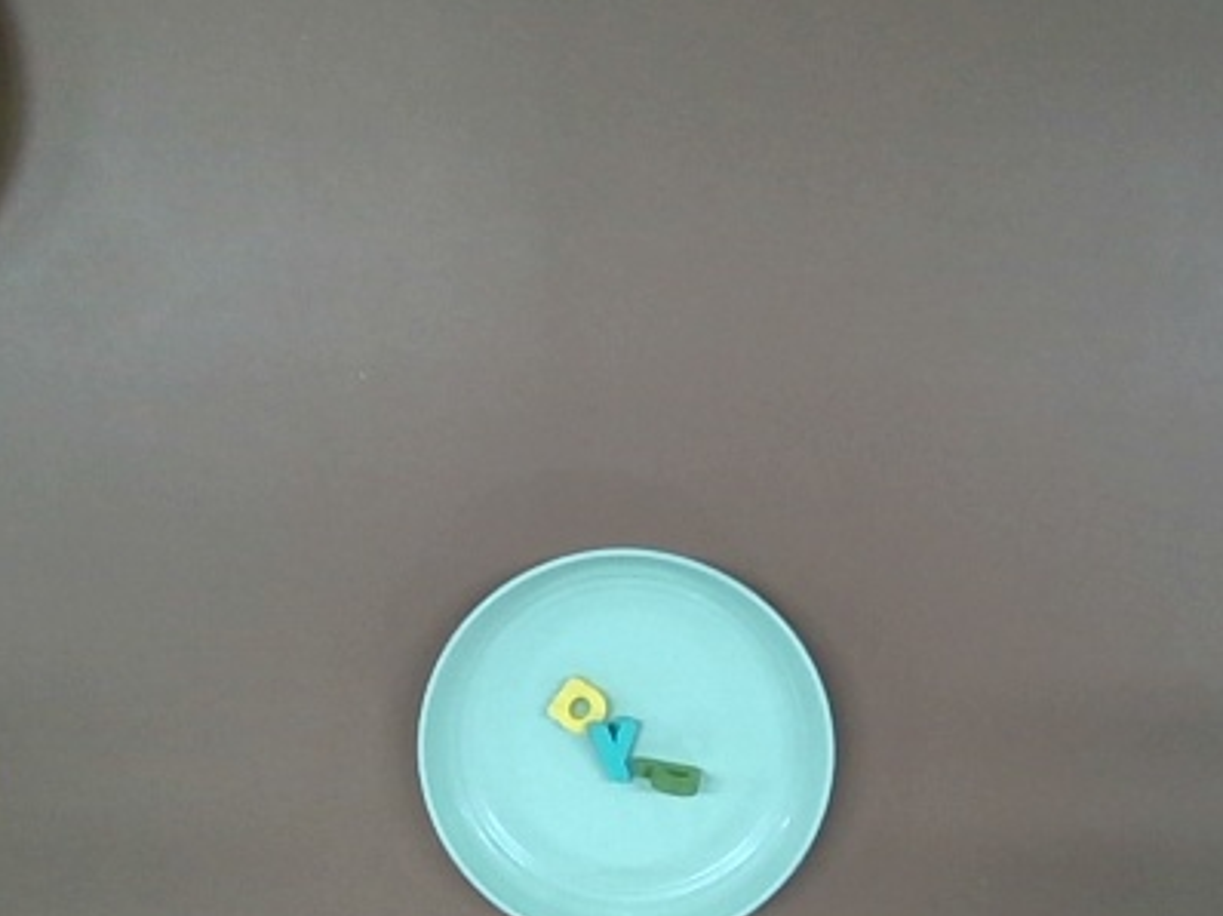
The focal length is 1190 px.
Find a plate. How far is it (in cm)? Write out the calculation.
Pixel: (628, 868)
Endpoints: (419, 748), (834, 748)
Size in the image = 834 - 419 = 415 px
Physical size ≈ 19.9 cm
Depth = focal length · physical size / size in the image = 1190 · 19.9 / 415 = 57.1 cm
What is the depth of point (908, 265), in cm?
54.9
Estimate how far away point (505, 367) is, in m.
0.564
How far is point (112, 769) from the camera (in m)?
0.608
